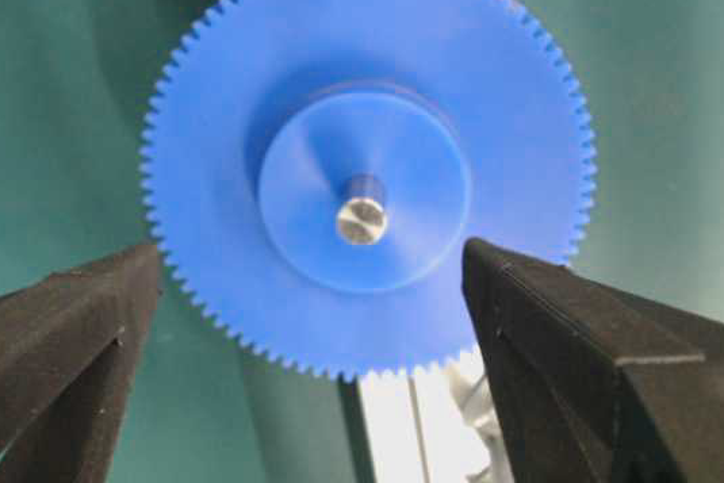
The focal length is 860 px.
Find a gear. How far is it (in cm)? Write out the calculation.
Position in the image: (368, 111)
Opposite edges: (198, 305), (525, 11)
Size in the image = √((525 - 198)² + (305 - 11)²) = 440 px
Actual size ≈ 11.2 cm
Distance = focal length · actual size / size in the image = 860 · 11.2 / 440 = 21.9 cm
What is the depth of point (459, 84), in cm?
20.4
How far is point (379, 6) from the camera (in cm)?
19.9
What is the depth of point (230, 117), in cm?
21.1
